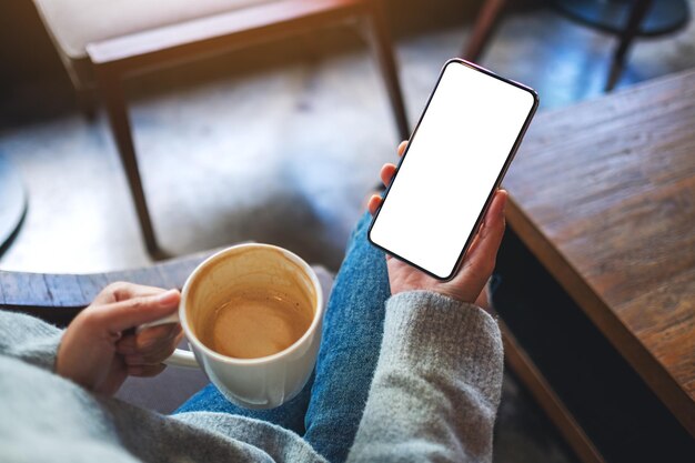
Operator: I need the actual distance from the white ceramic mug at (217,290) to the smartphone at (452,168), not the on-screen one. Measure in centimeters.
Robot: 20.4
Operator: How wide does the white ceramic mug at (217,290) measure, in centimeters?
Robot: 10.5
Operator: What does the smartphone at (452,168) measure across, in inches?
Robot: 2.9
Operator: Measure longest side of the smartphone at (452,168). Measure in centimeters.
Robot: 15.2
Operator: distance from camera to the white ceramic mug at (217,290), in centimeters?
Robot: 62.8
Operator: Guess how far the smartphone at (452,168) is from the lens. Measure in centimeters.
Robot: 71.4
